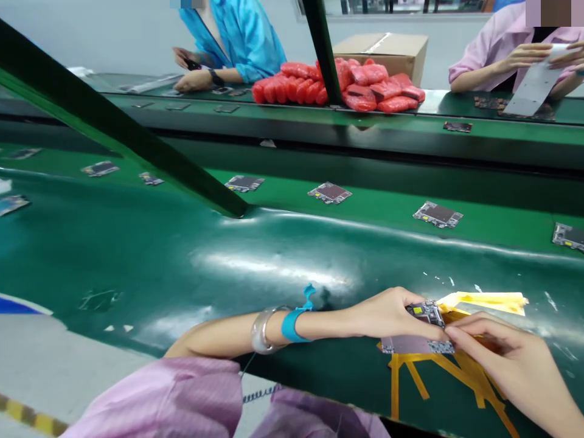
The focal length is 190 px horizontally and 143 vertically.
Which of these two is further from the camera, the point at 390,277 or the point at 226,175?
the point at 226,175

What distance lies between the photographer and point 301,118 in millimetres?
789

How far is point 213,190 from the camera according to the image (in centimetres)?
44.2

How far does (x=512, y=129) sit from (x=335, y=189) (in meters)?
0.657

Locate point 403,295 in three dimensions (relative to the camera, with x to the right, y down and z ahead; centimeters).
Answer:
(13.5, 13.3, 21.3)

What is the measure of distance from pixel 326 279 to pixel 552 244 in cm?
44.8

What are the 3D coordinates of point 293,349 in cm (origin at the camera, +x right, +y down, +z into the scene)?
(0.4, 25.3, 30.4)

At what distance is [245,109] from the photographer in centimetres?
94.9

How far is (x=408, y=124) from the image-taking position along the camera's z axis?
1.850 ft

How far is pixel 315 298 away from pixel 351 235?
16.0 cm

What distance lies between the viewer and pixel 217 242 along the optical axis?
503mm

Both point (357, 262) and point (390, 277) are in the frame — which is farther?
point (357, 262)

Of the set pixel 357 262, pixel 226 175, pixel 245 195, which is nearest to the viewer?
pixel 357 262

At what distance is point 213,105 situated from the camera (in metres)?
1.030

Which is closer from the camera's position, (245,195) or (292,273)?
(292,273)

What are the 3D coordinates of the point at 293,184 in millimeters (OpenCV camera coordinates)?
(8, -121, 549)

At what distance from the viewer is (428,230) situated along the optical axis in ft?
1.044

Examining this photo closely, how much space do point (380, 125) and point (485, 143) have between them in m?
0.359

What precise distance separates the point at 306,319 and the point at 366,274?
0.457ft

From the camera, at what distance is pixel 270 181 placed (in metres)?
0.587

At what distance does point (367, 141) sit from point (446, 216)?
427mm

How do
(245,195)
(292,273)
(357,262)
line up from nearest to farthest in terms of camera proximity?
(357,262) < (292,273) < (245,195)

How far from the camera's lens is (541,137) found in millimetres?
328
